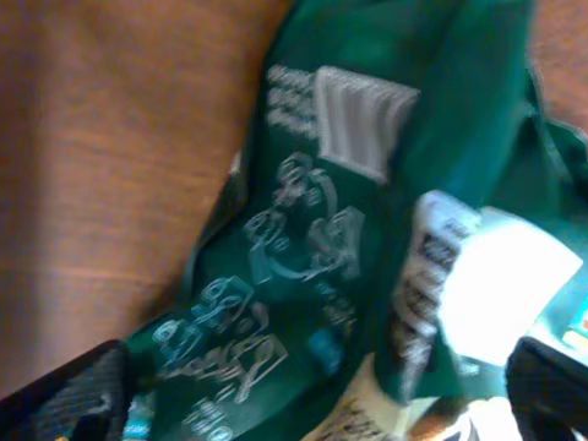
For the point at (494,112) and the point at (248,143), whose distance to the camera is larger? The point at (248,143)
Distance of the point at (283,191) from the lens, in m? ~0.122 meters
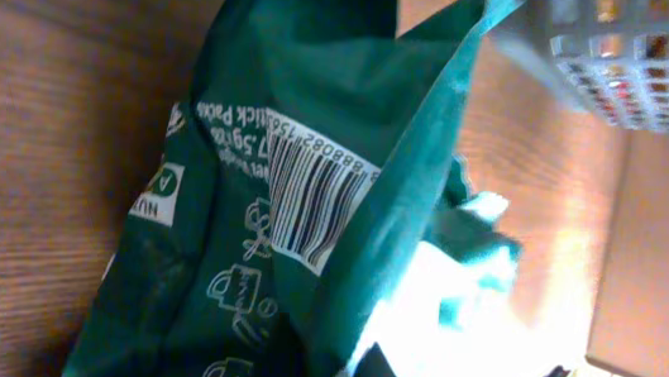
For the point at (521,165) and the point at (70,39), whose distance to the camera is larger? The point at (521,165)
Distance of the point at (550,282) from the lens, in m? ~0.558 meters
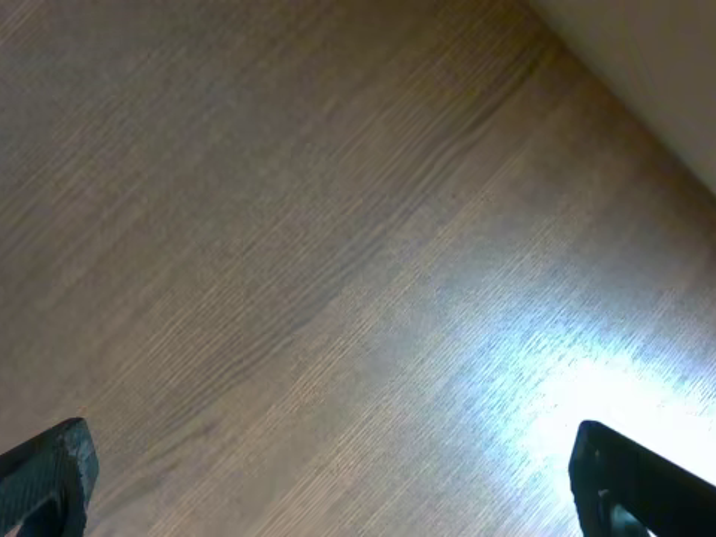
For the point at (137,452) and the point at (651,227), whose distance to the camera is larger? The point at (651,227)
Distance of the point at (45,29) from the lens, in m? ~0.305 meters
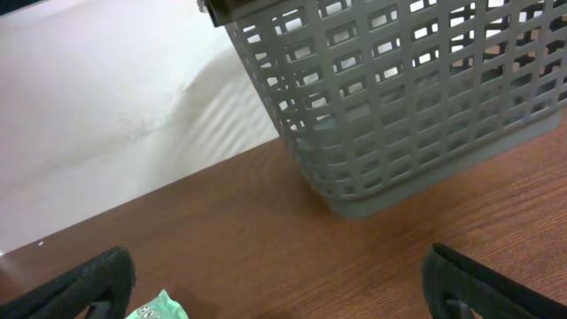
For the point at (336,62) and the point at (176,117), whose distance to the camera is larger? The point at (176,117)
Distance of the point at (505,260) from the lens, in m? ~0.246 meters
